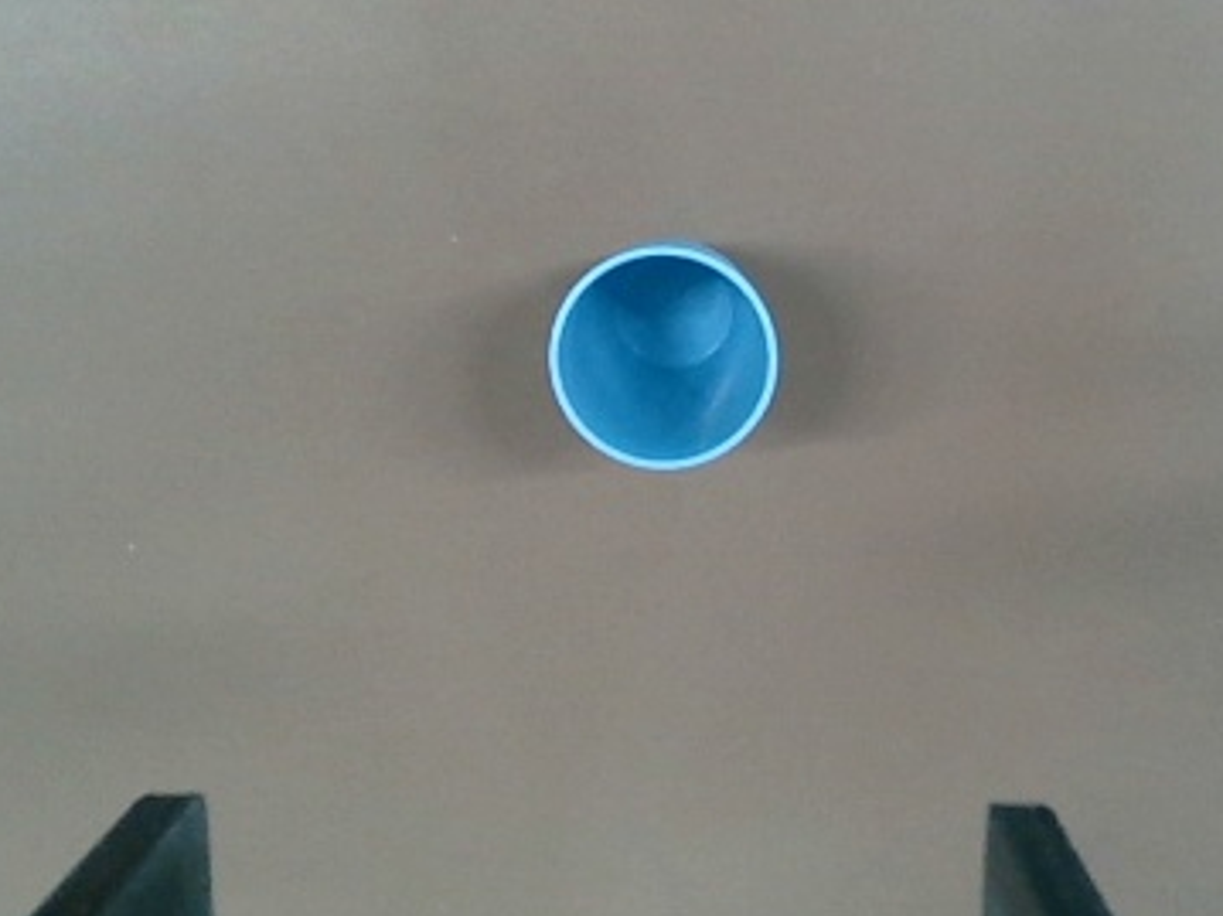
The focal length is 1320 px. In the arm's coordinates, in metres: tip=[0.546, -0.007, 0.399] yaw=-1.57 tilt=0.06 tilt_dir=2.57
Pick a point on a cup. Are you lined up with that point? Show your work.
Cup: at (662, 335)
Going straight down, the gripper lands at: (691, 342)
Error right in the picture: about -0.012 m
Error up in the picture: about 0.003 m
Picture right, in the arm's axes = (cos(yaw), sin(yaw)) = (cos(-1.57), sin(-1.57)) = (0.001, -1.000)
Picture up, in the arm's axes = (-sin(yaw), cos(yaw)) = (1.000, 0.001)
Move = error right * picture right + error up * picture up = -0.012 * (0.001, -1.000) + 0.003 * (1.000, 0.001) = (0.003, 0.012) m
New position = tip + move = (0.546, -0.007) + (0.003, 0.012) = (0.549, 0.005) m
Distance to move = sqrt(0.003^2 + 0.012^2) = 0.012 m
Lined up (within 0.02 m)? 0.012 < 0.02, so yes
